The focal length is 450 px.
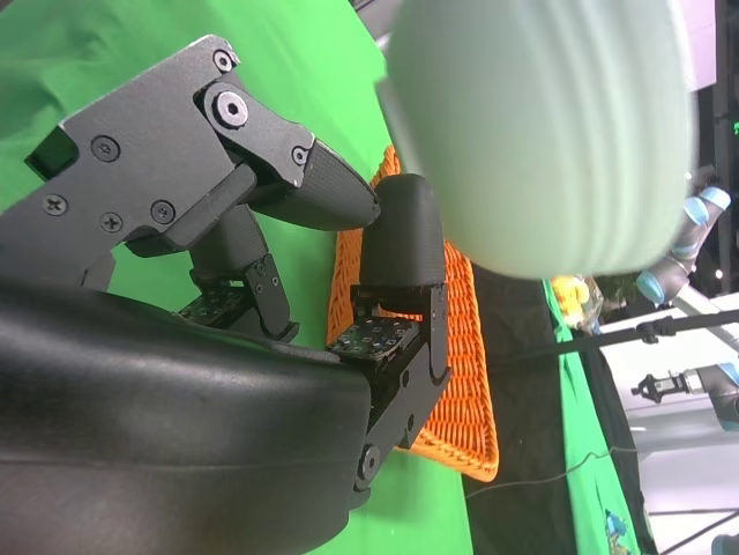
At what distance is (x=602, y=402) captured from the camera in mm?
1066

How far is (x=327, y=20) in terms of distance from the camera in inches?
24.67

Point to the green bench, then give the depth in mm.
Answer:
(288, 71), 479 mm

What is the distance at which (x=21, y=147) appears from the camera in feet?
0.72

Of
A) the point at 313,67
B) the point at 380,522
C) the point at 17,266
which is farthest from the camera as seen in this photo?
the point at 313,67

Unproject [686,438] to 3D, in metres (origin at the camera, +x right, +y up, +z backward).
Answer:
(0.986, -0.512, -1.402)

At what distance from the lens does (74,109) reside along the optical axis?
0.25 m

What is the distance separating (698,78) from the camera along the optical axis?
2.44 meters

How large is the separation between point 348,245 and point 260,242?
28.8 cm

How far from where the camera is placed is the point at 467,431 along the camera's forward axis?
419 mm

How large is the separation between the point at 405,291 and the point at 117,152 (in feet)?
0.24

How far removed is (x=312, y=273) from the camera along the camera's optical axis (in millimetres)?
398

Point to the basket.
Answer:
(455, 382)

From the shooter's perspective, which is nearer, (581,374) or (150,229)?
(150,229)

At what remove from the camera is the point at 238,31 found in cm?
42.1

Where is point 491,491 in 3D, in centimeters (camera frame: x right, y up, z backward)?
(21.0, -38.8, -80.3)

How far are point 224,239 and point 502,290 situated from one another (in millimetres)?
945

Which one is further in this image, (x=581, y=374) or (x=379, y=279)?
(x=581, y=374)

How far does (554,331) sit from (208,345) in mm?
949
